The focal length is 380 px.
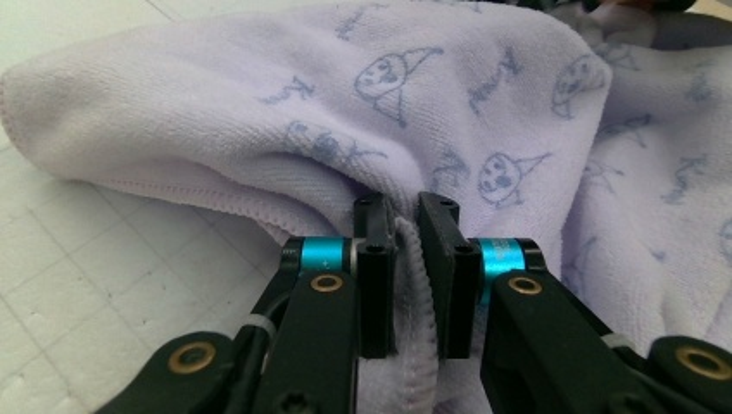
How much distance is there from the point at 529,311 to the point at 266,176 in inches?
2.75

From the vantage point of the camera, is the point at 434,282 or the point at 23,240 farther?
the point at 23,240

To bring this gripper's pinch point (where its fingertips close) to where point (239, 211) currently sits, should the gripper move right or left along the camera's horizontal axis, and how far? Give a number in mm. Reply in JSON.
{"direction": "left", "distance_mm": 46}

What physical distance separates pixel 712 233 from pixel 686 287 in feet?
0.095

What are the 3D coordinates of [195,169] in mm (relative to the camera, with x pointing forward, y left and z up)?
(105, 48, 10)

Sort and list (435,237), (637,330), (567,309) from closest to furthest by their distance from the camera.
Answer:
1. (567,309)
2. (435,237)
3. (637,330)

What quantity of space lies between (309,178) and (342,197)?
0.011 meters

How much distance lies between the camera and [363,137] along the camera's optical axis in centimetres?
10.9

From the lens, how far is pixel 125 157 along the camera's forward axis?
0.100 m

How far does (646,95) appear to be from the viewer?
17.8 centimetres

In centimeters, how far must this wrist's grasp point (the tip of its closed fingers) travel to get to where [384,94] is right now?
4.4

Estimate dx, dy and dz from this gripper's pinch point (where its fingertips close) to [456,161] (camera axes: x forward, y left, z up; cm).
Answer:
(1.3, -2.1, 2.3)

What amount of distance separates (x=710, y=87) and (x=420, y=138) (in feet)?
0.490

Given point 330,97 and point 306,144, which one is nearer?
point 306,144

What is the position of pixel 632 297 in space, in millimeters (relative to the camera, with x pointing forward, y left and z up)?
(115, -83, -28)

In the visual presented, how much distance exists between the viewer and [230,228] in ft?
0.453

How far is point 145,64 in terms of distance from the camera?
10.3 centimetres

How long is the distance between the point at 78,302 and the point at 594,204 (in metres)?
0.187

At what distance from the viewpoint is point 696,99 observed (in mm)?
169

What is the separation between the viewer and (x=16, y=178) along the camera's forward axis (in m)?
0.136

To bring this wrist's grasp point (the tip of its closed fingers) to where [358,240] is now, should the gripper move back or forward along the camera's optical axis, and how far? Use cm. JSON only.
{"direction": "back", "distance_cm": 2.8}

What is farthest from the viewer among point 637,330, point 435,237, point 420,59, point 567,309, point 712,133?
point 712,133

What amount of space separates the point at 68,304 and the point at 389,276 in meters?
0.107

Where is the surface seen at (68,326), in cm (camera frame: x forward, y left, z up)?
(11.2, 9.0, -3.6)

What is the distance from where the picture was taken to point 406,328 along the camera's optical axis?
9.1cm

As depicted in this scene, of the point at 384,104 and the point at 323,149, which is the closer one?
the point at 323,149

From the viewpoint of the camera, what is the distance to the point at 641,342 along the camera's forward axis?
4.25 inches
